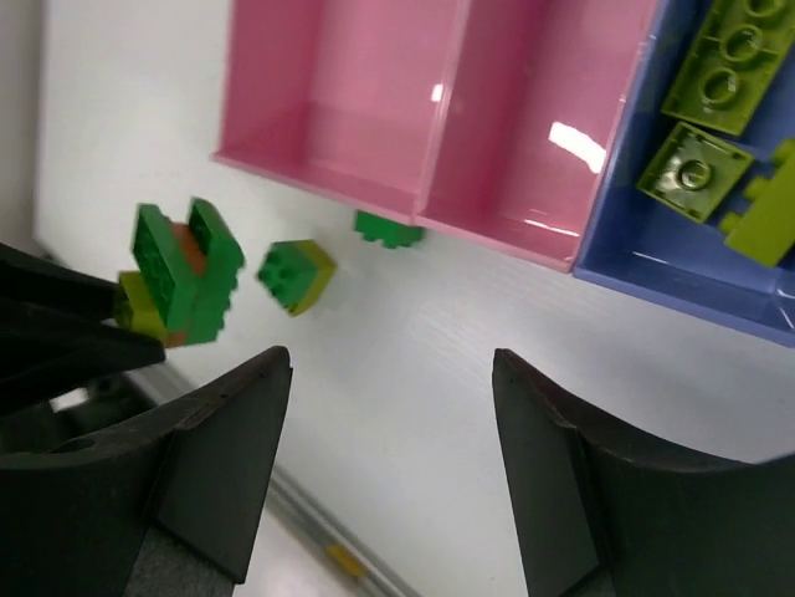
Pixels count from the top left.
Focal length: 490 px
[request] Is the green-and-yellow lego seen at column 296, row 274 too broad to fit between fingers with a 0.9 inches opening?
a: Yes
b: No
[reply] a
[request] The location of the wide pink bin seen at column 336, row 162: how do I move the green-and-yellow lego seen at column 296, row 274 there, using the camera's left/right, up/down and forward/back?
a: left by 1.0 inches, then up by 3.0 inches, then forward by 0.5 inches
b: right by 1.0 inches, then up by 3.0 inches, then forward by 0.5 inches
c: right by 1.0 inches, then down by 3.0 inches, then forward by 0.5 inches
d: left by 1.0 inches, then down by 3.0 inches, then forward by 0.5 inches
[reply] b
